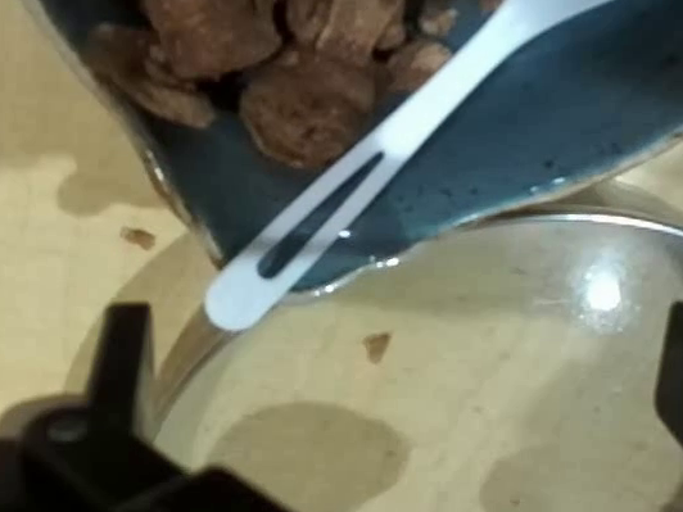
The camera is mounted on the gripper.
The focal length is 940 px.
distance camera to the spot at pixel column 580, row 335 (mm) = 290
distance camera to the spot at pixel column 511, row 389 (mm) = 298
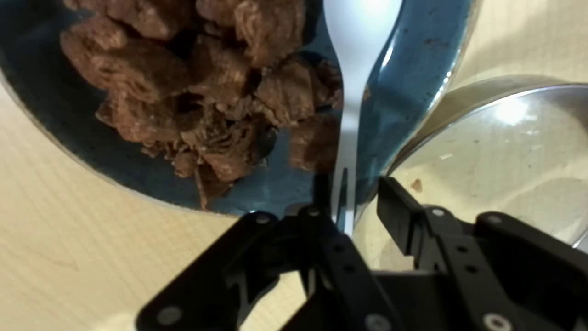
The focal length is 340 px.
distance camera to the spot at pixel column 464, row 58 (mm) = 182
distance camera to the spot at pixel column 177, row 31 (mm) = 126
